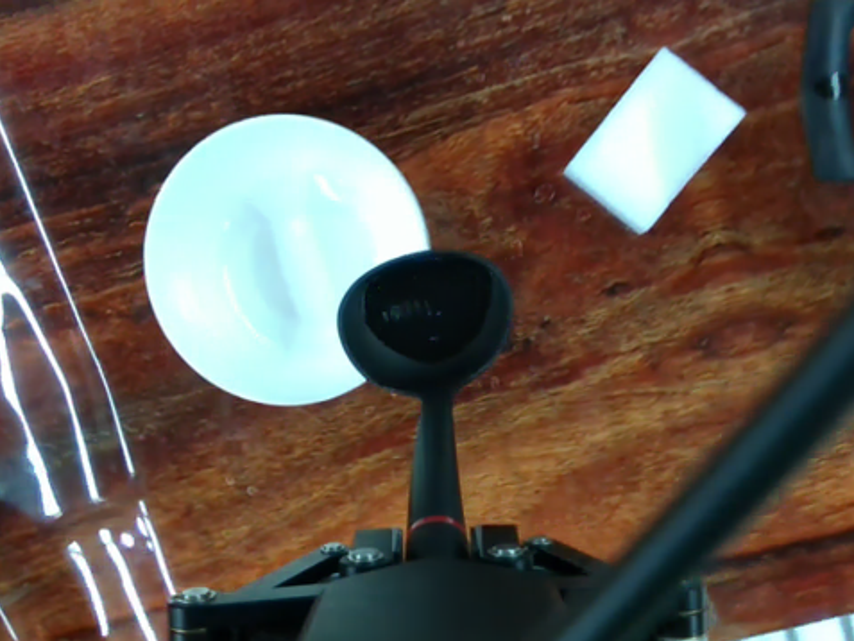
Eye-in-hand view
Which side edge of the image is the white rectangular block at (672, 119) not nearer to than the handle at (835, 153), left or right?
Right
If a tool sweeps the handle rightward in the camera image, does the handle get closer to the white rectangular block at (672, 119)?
No
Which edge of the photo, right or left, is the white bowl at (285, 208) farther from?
Right
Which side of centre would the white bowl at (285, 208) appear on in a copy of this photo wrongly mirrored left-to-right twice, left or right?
Left
